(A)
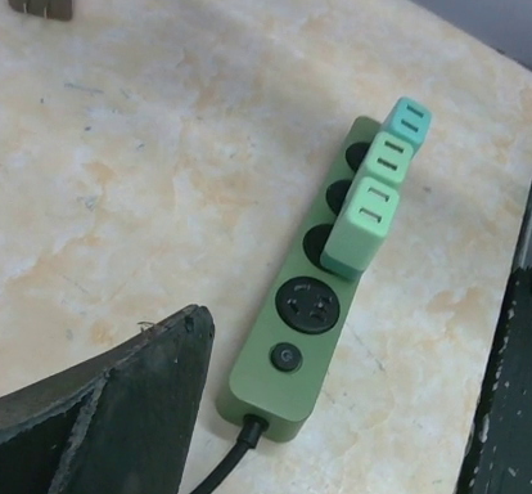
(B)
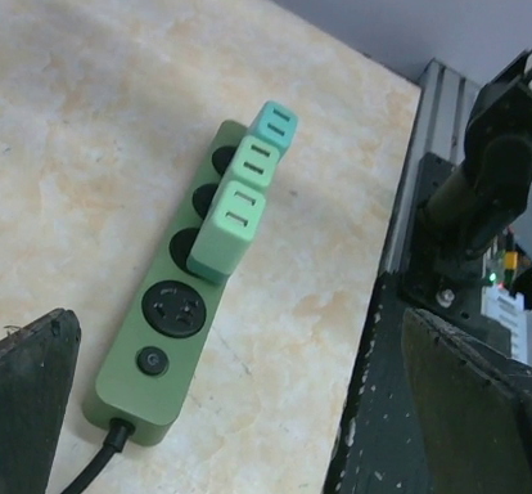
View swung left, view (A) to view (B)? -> No
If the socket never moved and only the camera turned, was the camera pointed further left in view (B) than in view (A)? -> No
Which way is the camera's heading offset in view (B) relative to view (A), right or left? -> Right
